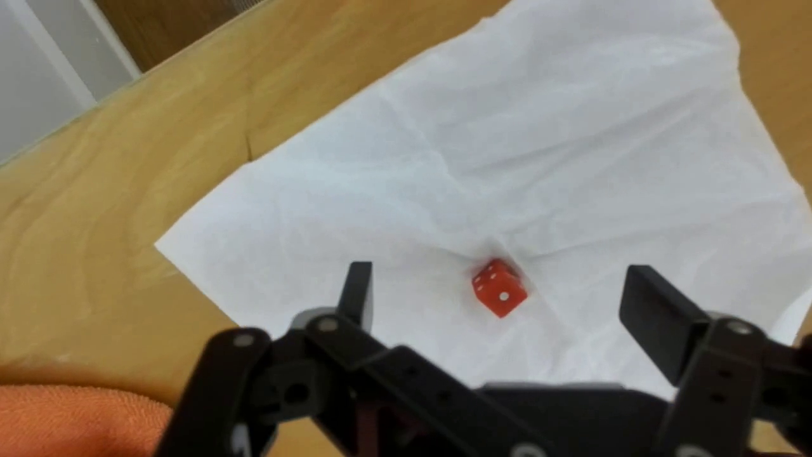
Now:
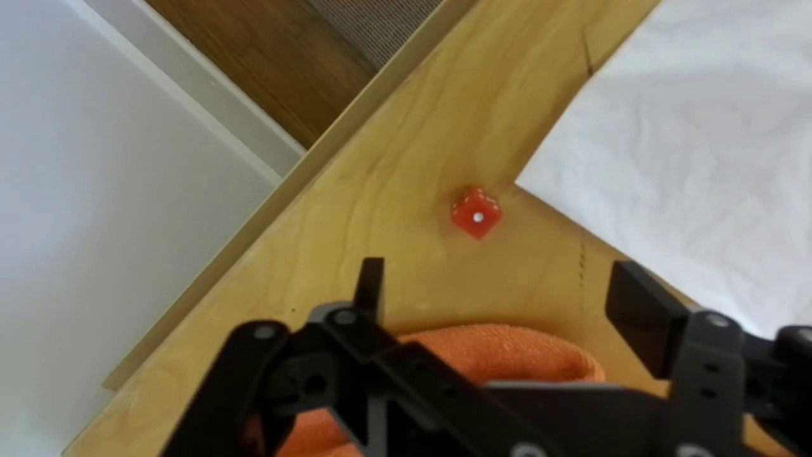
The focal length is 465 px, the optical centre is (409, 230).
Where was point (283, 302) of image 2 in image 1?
out of view
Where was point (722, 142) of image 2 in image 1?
hidden
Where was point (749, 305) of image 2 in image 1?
hidden
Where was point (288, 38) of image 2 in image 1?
[194, 26]
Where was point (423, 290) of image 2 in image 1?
[64, 341]
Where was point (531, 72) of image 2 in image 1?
[194, 157]
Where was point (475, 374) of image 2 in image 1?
[102, 442]
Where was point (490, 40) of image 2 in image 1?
[155, 115]
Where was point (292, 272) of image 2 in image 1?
out of view
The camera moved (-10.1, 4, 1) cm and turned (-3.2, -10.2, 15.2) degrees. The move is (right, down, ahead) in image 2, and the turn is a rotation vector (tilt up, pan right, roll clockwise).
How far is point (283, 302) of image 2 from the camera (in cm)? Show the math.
In image 1: out of view, so can't triangulate
Depth ≈ 22.0 cm
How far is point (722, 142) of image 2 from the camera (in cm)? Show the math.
In image 1: hidden, so can't triangulate
Depth ≈ 18.0 cm
